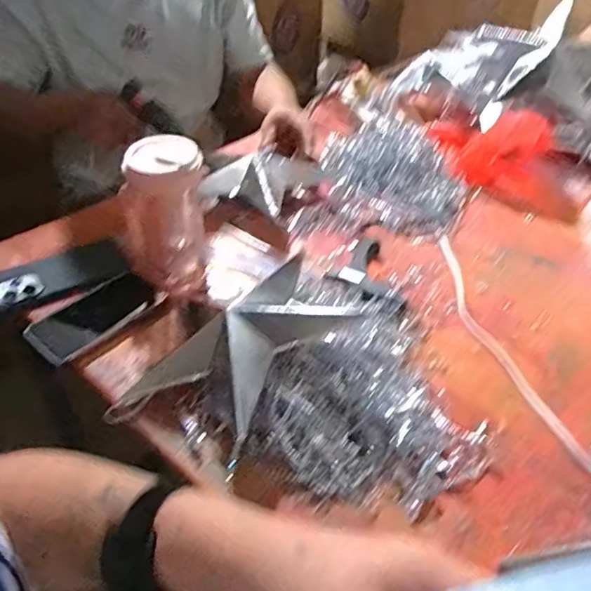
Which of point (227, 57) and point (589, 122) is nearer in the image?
point (589, 122)

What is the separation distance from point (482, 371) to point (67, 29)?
3.232ft

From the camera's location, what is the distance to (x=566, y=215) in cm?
85.2

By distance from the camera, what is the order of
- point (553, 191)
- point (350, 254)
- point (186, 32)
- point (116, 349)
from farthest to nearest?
point (186, 32)
point (553, 191)
point (350, 254)
point (116, 349)

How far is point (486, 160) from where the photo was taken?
876 millimetres

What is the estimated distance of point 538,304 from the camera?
2.250ft

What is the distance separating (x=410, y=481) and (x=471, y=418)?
3.96 inches

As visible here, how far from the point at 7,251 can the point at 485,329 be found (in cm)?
63.5

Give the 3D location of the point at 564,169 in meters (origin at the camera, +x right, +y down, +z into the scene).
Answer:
(0.438, -0.205, 0.911)

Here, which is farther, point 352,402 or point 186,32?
point 186,32

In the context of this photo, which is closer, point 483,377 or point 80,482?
point 80,482

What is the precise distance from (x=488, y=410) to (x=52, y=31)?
3.380ft

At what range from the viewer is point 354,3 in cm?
240.7

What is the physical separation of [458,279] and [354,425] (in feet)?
0.953

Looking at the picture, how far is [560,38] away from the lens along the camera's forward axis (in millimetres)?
922

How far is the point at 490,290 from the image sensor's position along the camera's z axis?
2.324 feet

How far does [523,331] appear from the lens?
2.125 feet

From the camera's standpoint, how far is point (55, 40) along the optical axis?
107.9 cm

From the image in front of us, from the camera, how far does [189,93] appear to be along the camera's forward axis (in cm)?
120.9

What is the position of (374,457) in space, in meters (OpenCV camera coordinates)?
(0.072, 0.148, 0.511)

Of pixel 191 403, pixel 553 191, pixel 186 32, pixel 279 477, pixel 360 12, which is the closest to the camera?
pixel 279 477

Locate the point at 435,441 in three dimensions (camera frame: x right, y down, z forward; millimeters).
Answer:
(130, 135, 518)

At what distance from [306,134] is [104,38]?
0.509 m
